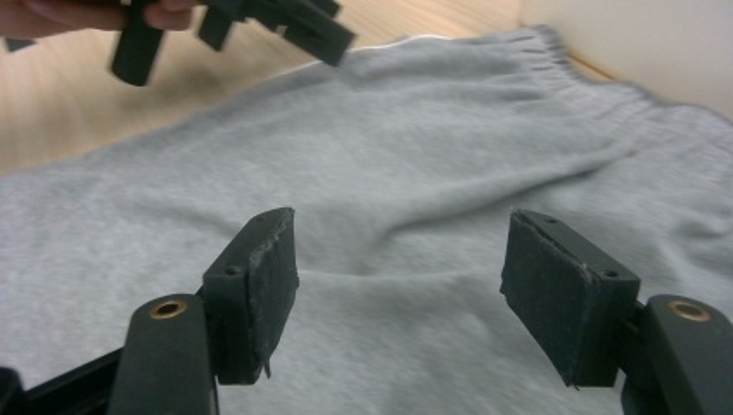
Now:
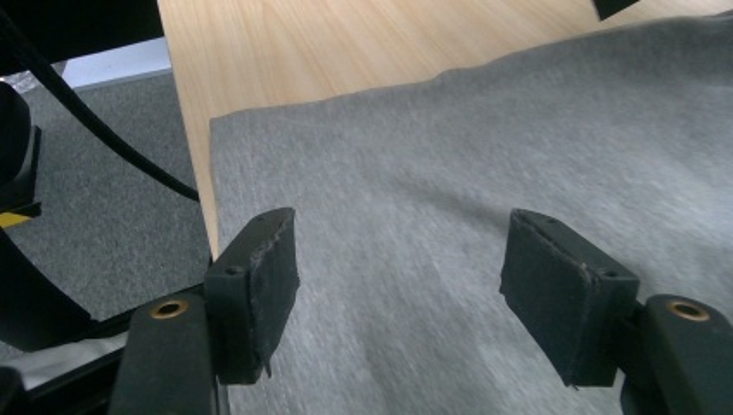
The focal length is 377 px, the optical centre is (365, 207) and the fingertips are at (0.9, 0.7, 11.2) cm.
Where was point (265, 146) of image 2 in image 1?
[31, 196]
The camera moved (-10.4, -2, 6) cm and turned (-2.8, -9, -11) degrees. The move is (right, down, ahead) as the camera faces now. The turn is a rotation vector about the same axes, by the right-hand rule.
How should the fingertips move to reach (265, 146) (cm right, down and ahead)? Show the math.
In image 1: (31, 196)
Lens distortion: small
Corrected for the turn = (31, 196) rotated by (2.8, 9, 11) degrees = (131, 128)
Parallax in x = 131 - 265 = -134 px
Pixels from centre = 131 - 365 = -234 px
Depth = (focal length * move right - pixels from centre * move ahead) / parallax = (377 * (-10.4) - (-234) * 6) / (-134) = (-3920.8 - (-1404)) / (-134) = -2516.8 / (-134) = 18.8 cm
Right of the camera = (x - centre x) * depth / focal length = (265 - 365) * 18.8 / 377 = -5.0 cm
Down from the camera = (y - centre y) * depth / focal length = (146 - 207) * 18.8 / 377 = -3.0 cm
Offset = (right, down, depth) - fingertips = (-5.0, -3.0, 18.8) - (0.9, 0.7, 11.2) = (-5.9, -3.7, 7.6) cm
Between the fingers? no
